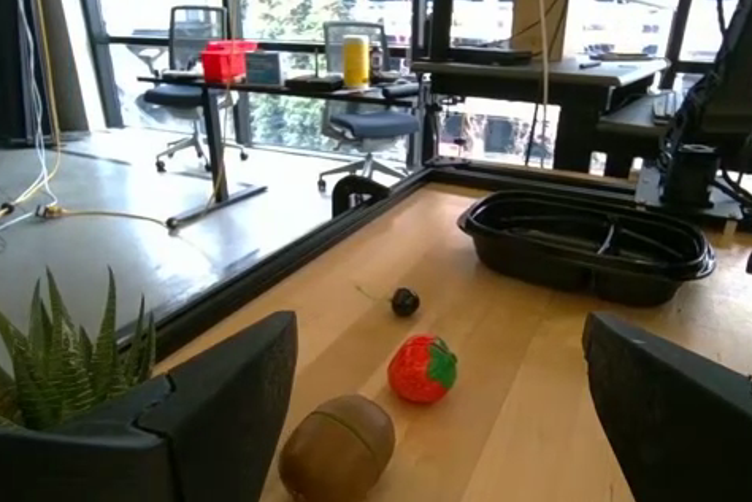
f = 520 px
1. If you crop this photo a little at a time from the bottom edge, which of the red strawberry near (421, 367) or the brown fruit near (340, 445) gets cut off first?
The brown fruit.
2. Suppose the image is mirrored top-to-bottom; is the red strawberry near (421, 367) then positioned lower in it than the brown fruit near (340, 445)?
Yes.
